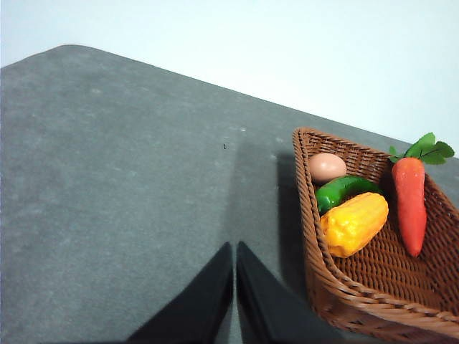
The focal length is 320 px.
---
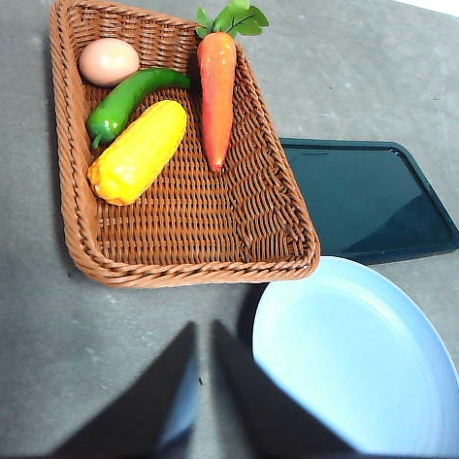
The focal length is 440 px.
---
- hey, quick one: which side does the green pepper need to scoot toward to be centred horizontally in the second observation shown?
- right
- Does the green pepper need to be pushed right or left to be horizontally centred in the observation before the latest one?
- left
